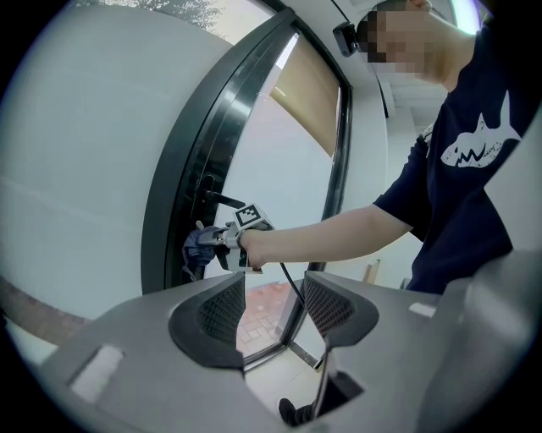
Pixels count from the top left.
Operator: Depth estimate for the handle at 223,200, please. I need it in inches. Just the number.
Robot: 12.3
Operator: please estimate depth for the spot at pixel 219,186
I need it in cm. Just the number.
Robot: 37.2
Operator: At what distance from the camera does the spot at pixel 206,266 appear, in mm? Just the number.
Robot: 393
